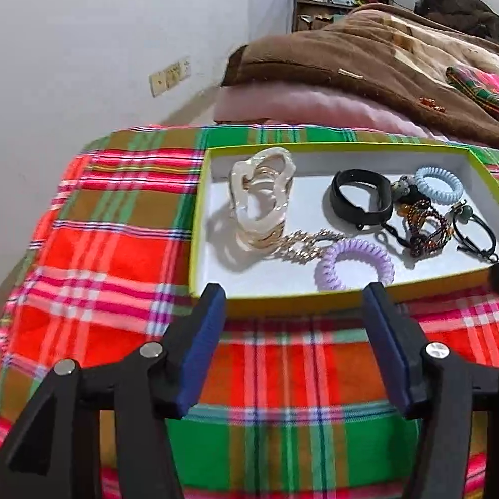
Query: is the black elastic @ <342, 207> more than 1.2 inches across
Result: Yes.
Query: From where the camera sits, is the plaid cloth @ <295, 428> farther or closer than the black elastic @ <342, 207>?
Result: Closer.
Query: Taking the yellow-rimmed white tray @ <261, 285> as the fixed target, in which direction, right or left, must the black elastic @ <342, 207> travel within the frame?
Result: Left.
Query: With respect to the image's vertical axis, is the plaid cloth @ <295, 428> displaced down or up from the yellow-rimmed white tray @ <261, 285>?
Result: Down.
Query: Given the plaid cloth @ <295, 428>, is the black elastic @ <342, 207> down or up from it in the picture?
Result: Up.
